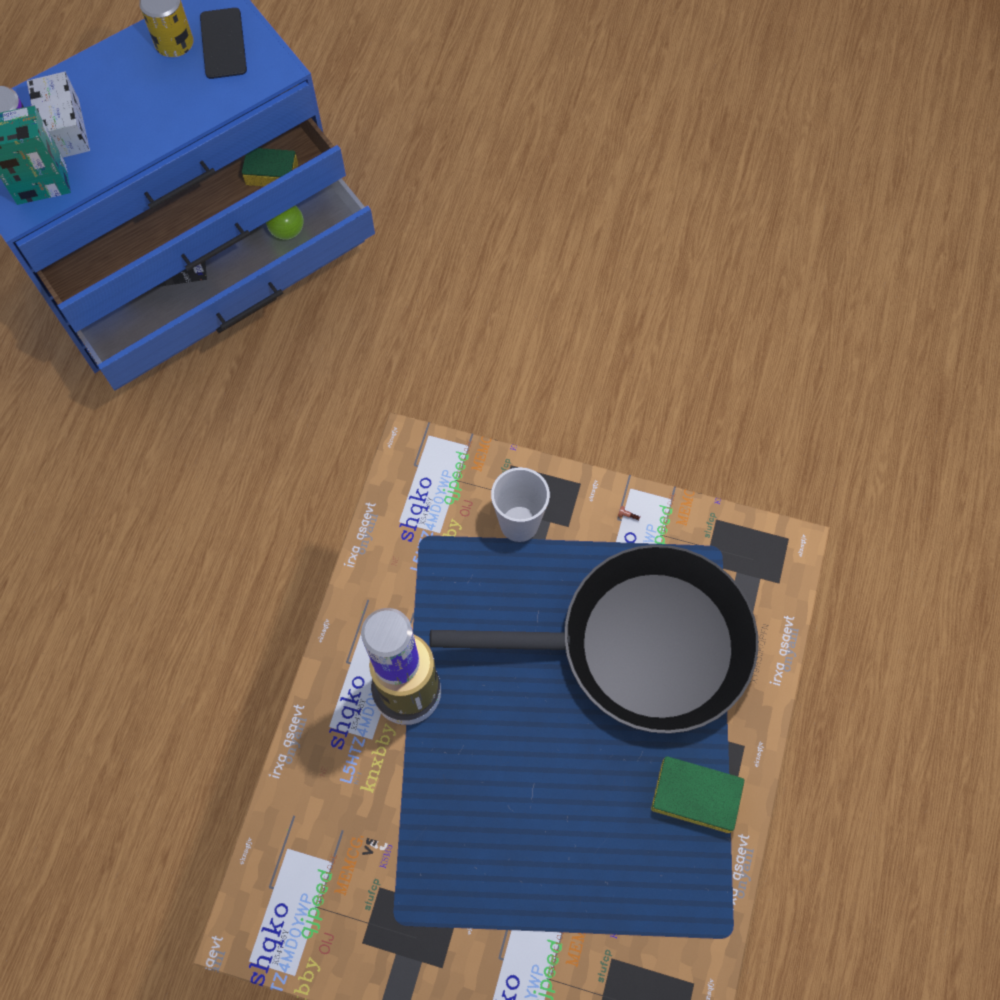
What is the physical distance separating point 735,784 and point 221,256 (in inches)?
61.34

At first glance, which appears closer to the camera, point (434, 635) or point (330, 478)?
point (434, 635)

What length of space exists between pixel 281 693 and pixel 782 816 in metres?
0.974

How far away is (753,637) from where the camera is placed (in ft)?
4.894

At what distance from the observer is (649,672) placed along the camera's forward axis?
1.513 m

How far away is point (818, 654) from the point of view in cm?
234.4

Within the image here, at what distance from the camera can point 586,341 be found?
260.2cm

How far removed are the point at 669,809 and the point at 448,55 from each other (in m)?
2.078

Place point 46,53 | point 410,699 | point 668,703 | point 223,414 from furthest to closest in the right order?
point 46,53, point 223,414, point 668,703, point 410,699

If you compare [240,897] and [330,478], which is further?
[330,478]

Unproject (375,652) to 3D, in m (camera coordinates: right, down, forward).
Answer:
(-0.129, 0.158, 1.244)

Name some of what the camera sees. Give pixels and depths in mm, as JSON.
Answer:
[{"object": "can", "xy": [391, 645], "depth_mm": 1245}, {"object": "cup", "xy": [520, 502], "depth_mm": 1585}]

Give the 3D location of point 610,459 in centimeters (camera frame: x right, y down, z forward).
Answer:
(23.0, -8.4, 249.9)

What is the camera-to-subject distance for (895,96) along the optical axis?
284.3cm

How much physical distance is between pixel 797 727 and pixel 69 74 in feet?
6.059

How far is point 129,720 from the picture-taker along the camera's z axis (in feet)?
7.548

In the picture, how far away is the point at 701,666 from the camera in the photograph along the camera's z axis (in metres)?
1.516

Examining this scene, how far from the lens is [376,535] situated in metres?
1.587
